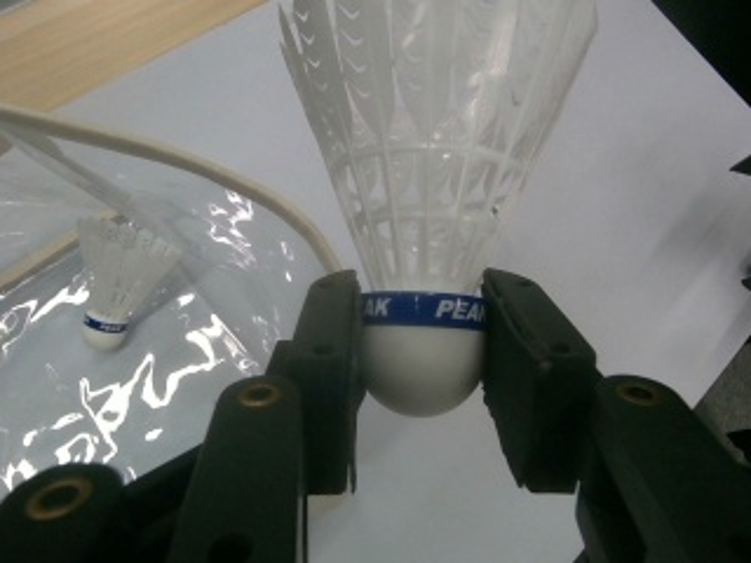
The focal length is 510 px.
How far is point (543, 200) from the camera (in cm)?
44.7
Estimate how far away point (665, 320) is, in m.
0.447
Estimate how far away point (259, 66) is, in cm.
41.1
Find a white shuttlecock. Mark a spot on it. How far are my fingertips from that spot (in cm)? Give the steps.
Where the fingertips would meet: pixel (415, 315), depth ≈ 11.4 cm
White shuttlecock: pixel (130, 259), depth ≈ 30.7 cm
Ahead = object depth - fingertip depth = 30.7 - 11.4 = 19.3 cm
Right of the fingertips ≈ -15.6 cm
Down from the fingertips ≈ -2.1 cm
Straight-line distance = √(ahead² + right² + down²) = √(19.3² + (-15.6)² + (-2.1)²) = 24.9 cm
